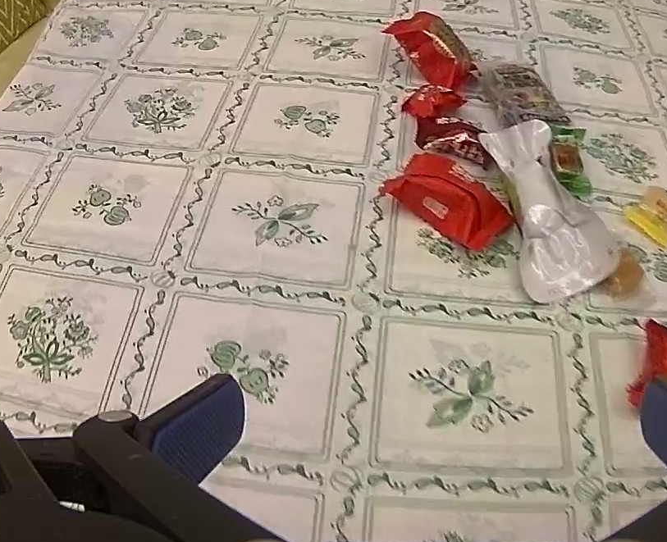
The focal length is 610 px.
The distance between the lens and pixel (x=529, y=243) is 12 in.
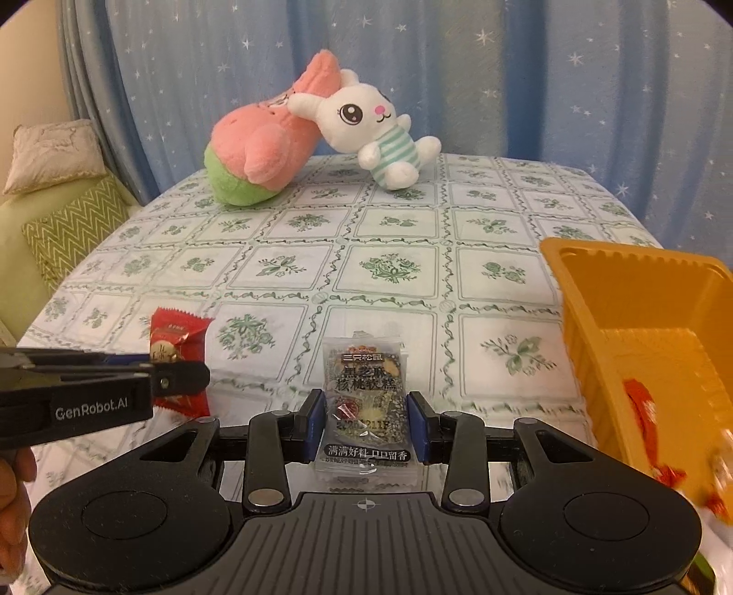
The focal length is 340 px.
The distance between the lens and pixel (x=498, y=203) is 15 in.
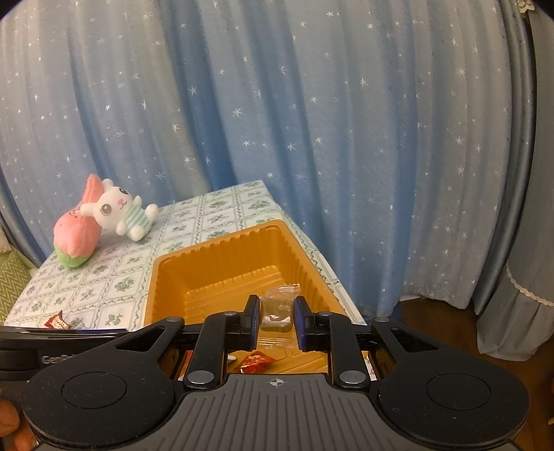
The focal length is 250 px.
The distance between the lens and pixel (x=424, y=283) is 43 in.
